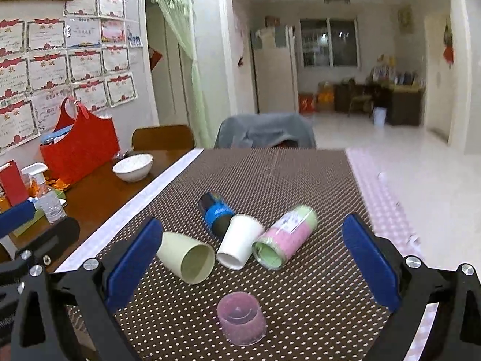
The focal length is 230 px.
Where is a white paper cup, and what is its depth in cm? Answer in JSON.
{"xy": [235, 249], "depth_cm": 36.4}
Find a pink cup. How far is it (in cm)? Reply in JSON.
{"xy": [243, 324], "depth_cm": 21.5}
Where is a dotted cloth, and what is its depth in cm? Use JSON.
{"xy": [324, 319], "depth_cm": 25.6}
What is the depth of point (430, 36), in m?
2.575
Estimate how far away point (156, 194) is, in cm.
65.7
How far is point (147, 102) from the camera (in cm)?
162.3
